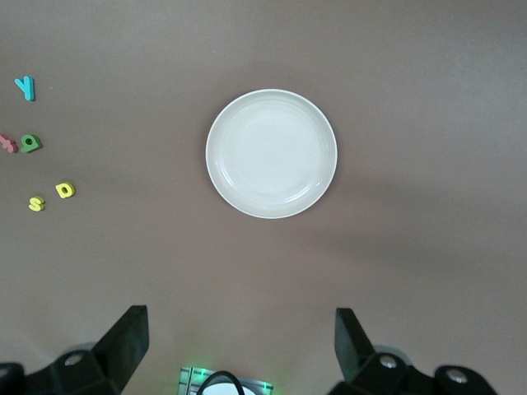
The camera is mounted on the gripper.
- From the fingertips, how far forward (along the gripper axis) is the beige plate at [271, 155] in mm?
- 350 mm.
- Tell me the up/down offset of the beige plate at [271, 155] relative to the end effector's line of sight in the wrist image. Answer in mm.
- 89 mm up.
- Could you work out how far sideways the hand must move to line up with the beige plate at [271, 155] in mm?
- 23 mm to the right.
